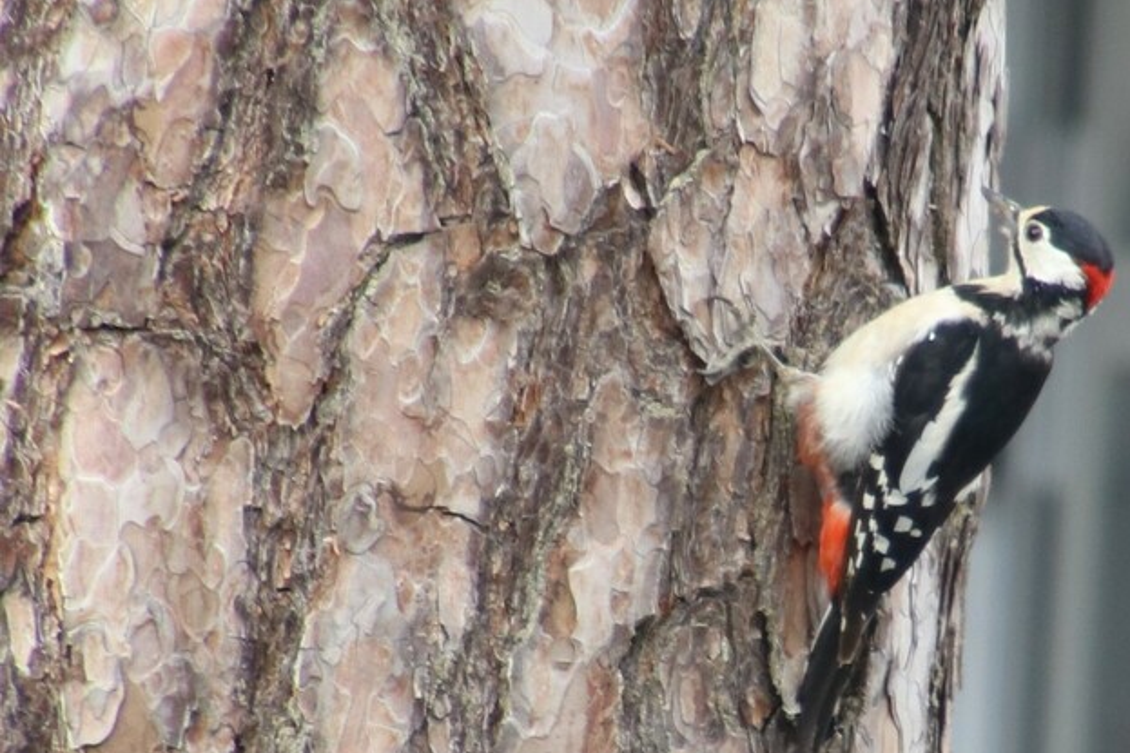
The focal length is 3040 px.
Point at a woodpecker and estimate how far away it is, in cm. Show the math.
Location: (929, 418)
Edges: (798, 723), (1054, 209)
Apparent span = √((1054 − 798)² + (723 − 209)²) = 574 px
Actual span ≈ 21.0 cm
Depth = focal length × actual span / apparent span = 3040 × 21.0 / 574 = 111.2 cm
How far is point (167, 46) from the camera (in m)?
0.902
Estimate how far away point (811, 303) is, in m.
0.993
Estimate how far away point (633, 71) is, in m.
0.937
